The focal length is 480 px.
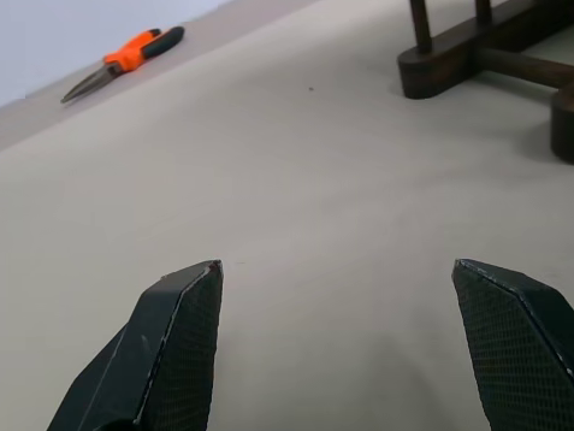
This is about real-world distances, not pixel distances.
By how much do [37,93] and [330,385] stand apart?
1.788ft

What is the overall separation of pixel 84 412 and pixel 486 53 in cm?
22.2

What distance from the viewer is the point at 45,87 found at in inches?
21.71

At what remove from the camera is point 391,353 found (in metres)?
0.116

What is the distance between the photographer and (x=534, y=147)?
0.559ft

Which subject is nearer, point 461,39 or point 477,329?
point 477,329

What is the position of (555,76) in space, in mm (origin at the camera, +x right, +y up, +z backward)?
(104, 54, -184)

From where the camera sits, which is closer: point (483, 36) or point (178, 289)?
point (178, 289)

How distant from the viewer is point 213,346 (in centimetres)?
9.3

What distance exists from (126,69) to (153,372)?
47.1cm

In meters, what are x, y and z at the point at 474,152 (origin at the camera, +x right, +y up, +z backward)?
(0.070, 0.024, -0.178)

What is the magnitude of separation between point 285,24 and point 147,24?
232mm

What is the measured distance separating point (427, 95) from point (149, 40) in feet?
1.282

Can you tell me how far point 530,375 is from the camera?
7.0cm

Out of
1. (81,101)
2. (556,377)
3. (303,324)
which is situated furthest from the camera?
(81,101)

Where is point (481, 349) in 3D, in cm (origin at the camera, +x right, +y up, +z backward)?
(3.8, -2.6, -9.1)

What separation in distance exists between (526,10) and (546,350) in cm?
22.0

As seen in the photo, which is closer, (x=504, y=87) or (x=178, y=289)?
(x=178, y=289)

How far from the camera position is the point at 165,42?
499 millimetres

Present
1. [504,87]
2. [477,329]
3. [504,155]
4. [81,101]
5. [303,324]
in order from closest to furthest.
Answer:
[477,329]
[303,324]
[504,155]
[504,87]
[81,101]

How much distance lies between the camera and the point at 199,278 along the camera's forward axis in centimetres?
8.7

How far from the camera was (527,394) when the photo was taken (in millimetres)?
70

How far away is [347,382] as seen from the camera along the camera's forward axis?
0.112 m
